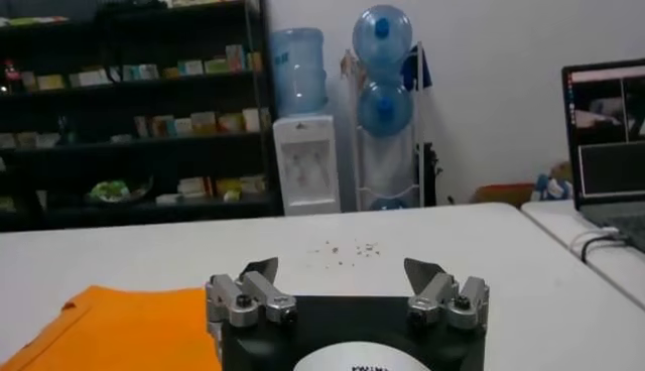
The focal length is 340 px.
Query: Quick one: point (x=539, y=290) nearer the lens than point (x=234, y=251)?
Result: yes
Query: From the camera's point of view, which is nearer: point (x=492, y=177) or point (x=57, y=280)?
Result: point (x=57, y=280)
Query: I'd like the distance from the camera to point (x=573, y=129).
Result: 56.4 cm
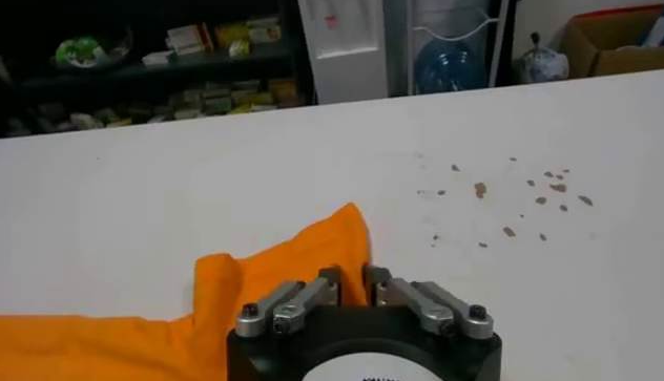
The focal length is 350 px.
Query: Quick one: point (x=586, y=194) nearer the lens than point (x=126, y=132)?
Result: yes
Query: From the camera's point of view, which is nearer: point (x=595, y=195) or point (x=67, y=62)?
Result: point (x=595, y=195)
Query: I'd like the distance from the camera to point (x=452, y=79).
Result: 138.8 cm
